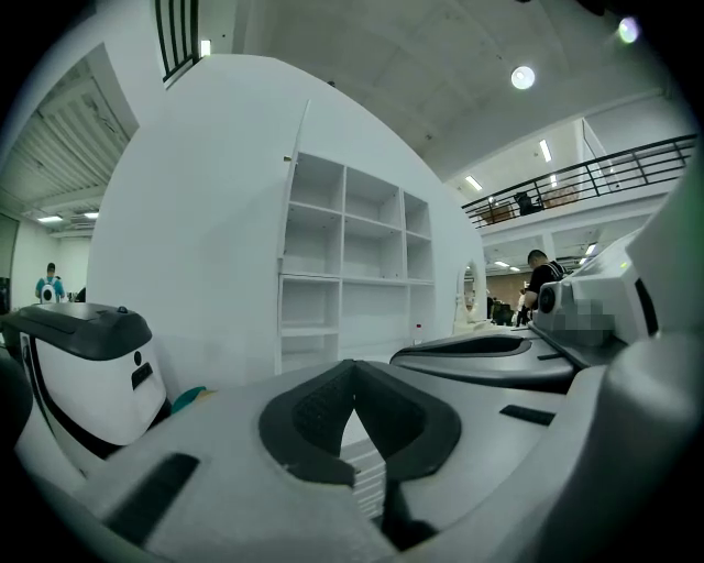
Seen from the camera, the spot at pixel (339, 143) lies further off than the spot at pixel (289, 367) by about 21.9cm.
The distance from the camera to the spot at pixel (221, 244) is 71.9cm.
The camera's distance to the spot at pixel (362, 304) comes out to 107.4cm.
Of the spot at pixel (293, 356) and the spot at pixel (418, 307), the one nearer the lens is the spot at pixel (293, 356).
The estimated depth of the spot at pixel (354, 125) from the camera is 115.5cm.
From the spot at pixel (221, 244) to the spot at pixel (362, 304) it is 88.9cm.
